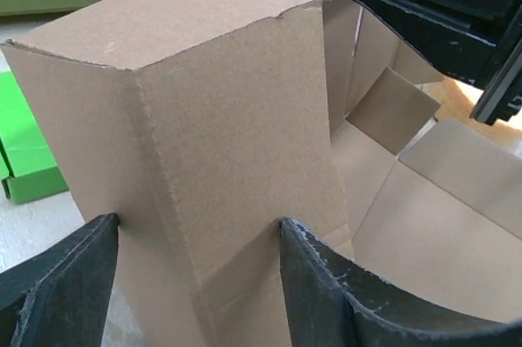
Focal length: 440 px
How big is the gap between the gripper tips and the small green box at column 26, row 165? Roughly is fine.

145 millimeters.

